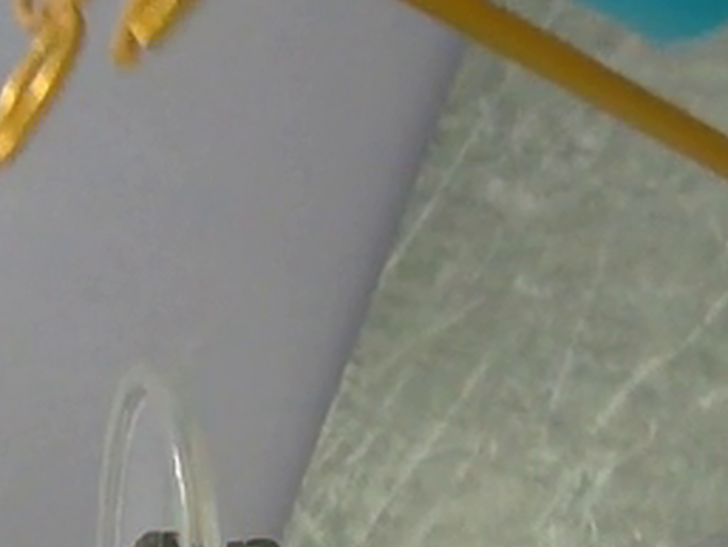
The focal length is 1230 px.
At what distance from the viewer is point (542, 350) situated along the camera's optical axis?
612 millimetres

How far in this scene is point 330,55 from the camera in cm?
74.3

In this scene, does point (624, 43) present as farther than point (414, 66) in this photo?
No

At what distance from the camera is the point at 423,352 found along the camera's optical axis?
27.38 inches

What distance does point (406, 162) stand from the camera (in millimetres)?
779

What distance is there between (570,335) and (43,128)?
0.302 meters

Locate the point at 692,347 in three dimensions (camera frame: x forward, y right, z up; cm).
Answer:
(53.1, 13.7, -3.2)

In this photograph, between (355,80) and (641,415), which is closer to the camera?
(641,415)

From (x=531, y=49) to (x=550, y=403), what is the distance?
325 mm

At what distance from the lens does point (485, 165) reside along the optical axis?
2.293 feet

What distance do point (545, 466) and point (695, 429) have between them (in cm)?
8.8

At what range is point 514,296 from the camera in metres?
0.643

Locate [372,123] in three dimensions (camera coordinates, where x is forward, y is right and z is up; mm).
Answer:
(763, 3, 89)

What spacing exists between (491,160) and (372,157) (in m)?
0.095

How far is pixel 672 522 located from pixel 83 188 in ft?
1.199

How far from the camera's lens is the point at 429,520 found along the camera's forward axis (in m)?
0.640

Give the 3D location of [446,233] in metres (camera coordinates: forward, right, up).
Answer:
(0.711, 0.045, 0.021)

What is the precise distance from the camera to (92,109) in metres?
0.680

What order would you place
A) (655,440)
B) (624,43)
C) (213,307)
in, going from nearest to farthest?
1. (655,440)
2. (624,43)
3. (213,307)

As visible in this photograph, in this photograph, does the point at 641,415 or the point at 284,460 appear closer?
the point at 641,415

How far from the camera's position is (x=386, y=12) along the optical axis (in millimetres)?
757

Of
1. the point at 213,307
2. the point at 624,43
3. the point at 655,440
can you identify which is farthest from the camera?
the point at 213,307

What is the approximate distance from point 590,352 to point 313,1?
0.279m
